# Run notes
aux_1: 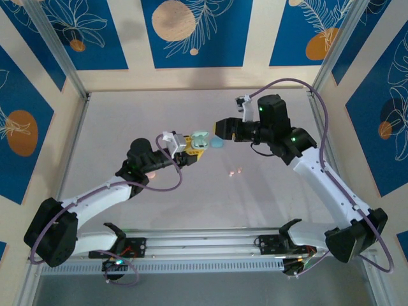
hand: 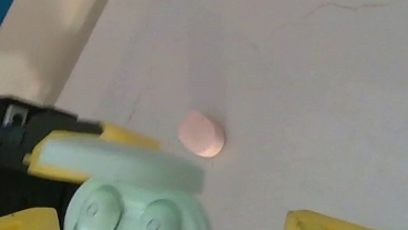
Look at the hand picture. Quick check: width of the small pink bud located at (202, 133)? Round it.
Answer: Approximately 5 cm.
